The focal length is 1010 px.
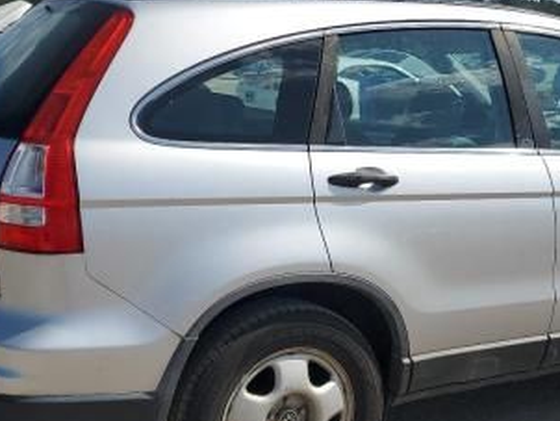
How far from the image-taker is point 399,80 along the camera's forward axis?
3.76 metres

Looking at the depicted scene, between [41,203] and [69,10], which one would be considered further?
[69,10]

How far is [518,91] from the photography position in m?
3.98

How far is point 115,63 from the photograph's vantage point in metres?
3.26

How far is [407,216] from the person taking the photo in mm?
3564

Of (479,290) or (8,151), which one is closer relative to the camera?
(8,151)

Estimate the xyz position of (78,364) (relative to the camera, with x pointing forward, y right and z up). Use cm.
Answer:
(310, -61, -47)

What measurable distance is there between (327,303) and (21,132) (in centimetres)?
119

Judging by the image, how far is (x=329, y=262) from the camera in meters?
3.39

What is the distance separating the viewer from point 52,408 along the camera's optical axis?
3.13m

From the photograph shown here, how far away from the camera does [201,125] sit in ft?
10.9

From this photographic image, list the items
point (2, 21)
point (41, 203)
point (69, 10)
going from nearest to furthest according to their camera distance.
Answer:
1. point (41, 203)
2. point (69, 10)
3. point (2, 21)

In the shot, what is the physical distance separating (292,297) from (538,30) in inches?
63.3

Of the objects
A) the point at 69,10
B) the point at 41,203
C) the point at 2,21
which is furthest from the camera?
the point at 2,21

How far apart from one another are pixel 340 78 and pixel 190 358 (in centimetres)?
112

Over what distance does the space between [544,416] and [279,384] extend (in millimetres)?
1756

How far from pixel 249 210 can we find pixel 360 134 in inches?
22.1

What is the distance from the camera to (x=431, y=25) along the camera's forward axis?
12.7ft

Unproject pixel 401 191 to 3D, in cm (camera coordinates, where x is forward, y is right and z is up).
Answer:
(355, 43, 7)

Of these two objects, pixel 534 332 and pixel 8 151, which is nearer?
pixel 8 151

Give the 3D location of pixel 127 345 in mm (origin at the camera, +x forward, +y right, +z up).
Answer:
(3147, -469, -418)

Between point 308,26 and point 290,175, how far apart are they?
58 cm

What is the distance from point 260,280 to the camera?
329cm
